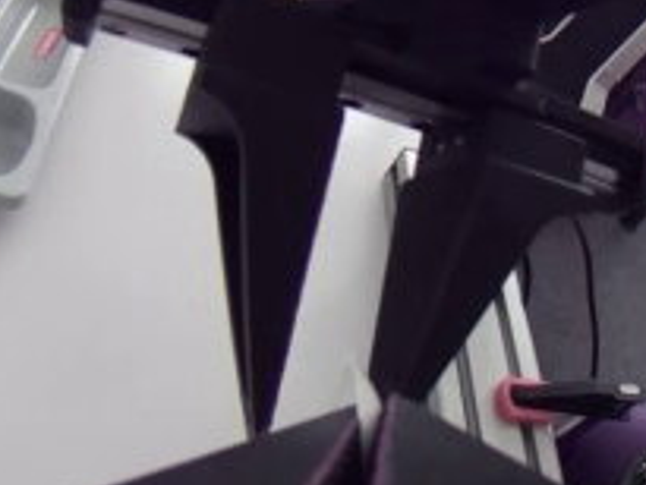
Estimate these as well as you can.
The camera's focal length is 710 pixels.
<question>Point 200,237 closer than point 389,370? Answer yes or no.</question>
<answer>No.</answer>
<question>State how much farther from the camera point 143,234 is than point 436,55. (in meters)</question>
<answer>From the camera, point 143,234 is more distant than point 436,55 by 0.301 m.</answer>
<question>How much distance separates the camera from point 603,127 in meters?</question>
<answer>Relative to the camera, point 603,127 sits at a depth of 0.182 m.</answer>
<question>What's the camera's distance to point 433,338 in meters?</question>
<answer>Point 433,338 is at a depth of 0.159 m.</answer>
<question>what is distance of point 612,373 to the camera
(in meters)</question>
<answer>The camera is separated from point 612,373 by 1.645 m.</answer>
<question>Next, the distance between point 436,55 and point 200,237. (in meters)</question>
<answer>The real-world distance between point 436,55 and point 200,237 is approximately 0.337 m.</answer>
